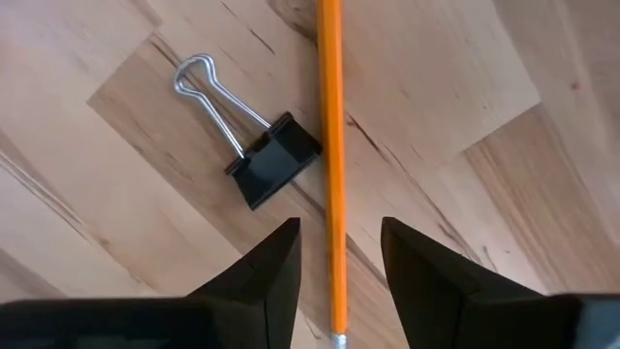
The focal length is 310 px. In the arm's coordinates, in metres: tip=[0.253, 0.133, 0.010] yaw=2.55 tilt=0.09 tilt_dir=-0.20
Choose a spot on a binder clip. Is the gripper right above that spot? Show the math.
Binder clip: pixel (285, 150)
Spot straight below the gripper: (346, 206)
Offset right in the image ≈ -0.023 m
Offset up in the image ≈ 0.023 m
Image right, in the arm's axes = (cos(yaw), sin(yaw)) = (cos(2.55), sin(2.55)) = (-0.830, 0.558)
Image up, in the arm's axes = (-sin(yaw), cos(yaw)) = (-0.558, -0.830)
Move = offset right · image right + offset up · image up = -0.023 · (-0.830, 0.558) + 0.023 · (-0.558, -0.830) = (0.006, -0.032) m
Target = tip + move = (0.253, 0.133) + (0.006, -0.032) = (0.259, 0.101) m
Distance to move = √(0.006² + (-0.032)²) = 0.033 m
Lined up (within 0.02 m)? 0.033 ≥ 0.02, so no
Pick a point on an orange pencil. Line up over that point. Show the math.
Orange pencil: pixel (336, 155)
Spot straight below the gripper: (346, 206)
Offset right in the image ≈ -0.005 m
Offset up in the image ≈ 0.021 m
Image right, in the arm's axes = (cos(yaw), sin(yaw)) = (cos(2.55), sin(2.55)) = (-0.830, 0.558)
Image up, in the arm's axes = (-sin(yaw), cos(yaw)) = (-0.558, -0.830)
Move = offset right · image right + offset up · image up = -0.005 · (-0.830, 0.558) + 0.021 · (-0.558, -0.830) = (-0.008, -0.020) m
Target = tip + move = (0.253, 0.133) + (-0.008, -0.020) = (0.245, 0.113) m
Distance to move = √((-0.008)² + (-0.020)²) = 0.022 m
Lined up already (within 0.02 m)? 0.022 ≥ 0.02, so no
